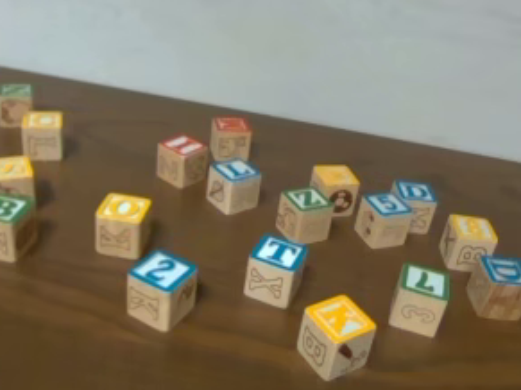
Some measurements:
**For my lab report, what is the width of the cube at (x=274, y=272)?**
0.031 m.

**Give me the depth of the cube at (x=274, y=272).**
0.350 m.

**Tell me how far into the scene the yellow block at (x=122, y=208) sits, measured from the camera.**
0.377 m.

